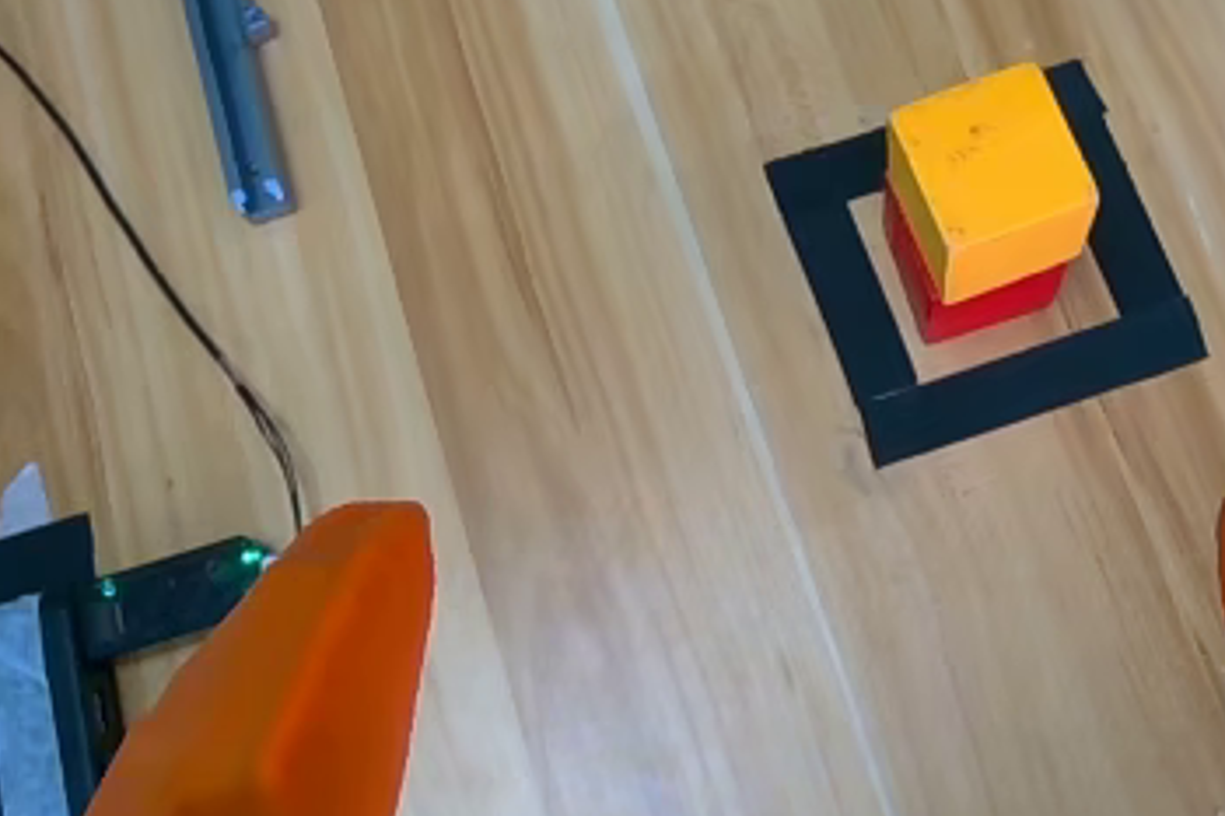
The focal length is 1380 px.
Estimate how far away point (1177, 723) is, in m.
0.376
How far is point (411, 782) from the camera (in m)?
0.387
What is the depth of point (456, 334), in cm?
41.7
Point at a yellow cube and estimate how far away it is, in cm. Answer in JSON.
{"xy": [995, 187], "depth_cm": 33.0}
